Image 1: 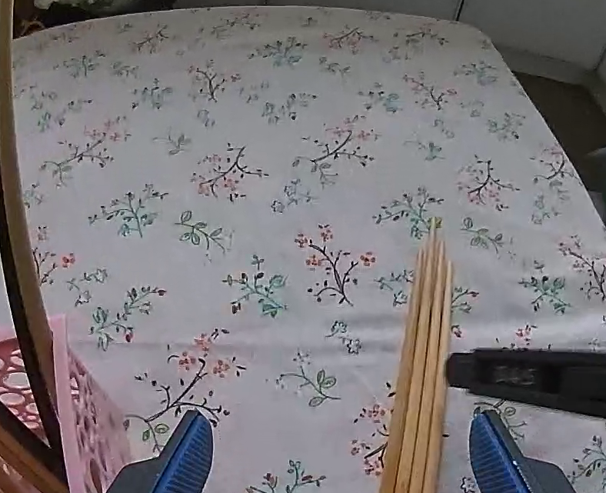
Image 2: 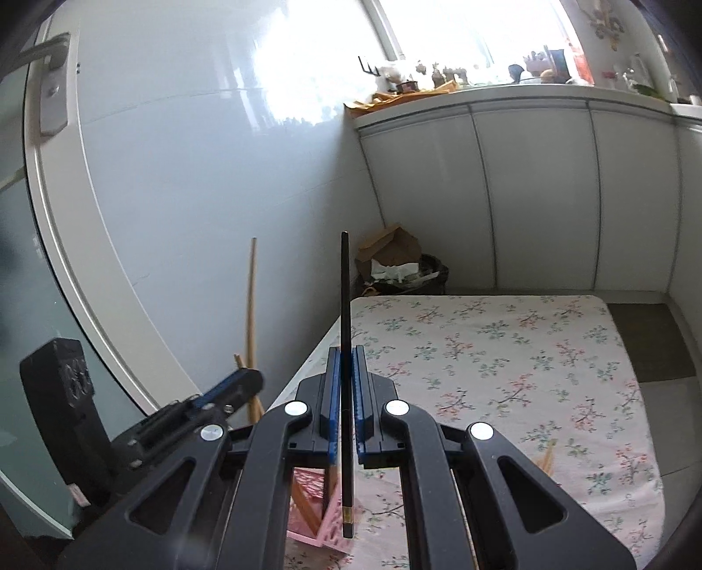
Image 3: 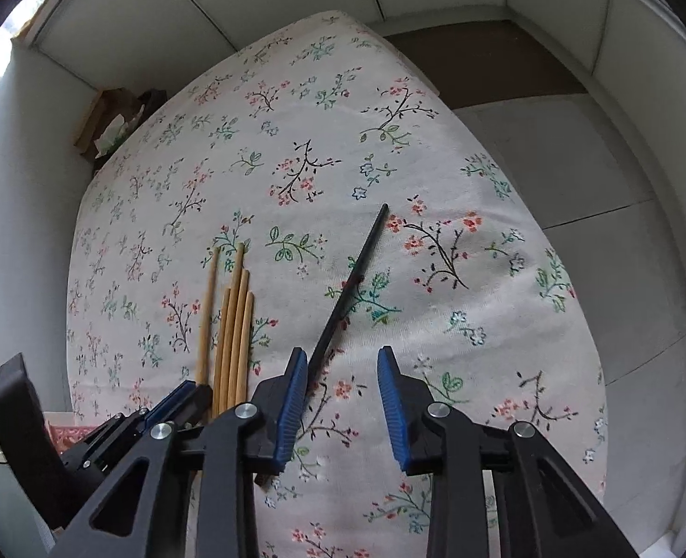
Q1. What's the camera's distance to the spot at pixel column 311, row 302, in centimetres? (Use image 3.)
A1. 17.3

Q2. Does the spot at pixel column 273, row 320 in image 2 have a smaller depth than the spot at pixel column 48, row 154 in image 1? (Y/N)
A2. N

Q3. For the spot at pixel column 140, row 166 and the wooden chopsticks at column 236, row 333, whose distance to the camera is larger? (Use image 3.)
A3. spot at pixel column 140, row 166

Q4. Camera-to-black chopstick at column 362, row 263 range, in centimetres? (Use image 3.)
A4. 16.7

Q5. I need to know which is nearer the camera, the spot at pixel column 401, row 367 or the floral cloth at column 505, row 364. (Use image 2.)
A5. floral cloth at column 505, row 364

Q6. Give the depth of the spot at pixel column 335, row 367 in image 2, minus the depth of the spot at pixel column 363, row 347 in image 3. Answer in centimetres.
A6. -5.5

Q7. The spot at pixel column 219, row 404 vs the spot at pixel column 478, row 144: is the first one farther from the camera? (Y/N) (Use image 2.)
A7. N

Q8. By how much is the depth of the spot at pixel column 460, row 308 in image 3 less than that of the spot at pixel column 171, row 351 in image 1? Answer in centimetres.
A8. 12.3

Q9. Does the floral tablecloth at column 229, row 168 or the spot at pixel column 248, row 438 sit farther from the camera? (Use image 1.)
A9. floral tablecloth at column 229, row 168

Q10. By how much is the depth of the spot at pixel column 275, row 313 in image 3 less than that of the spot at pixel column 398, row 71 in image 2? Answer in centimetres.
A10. 85.6

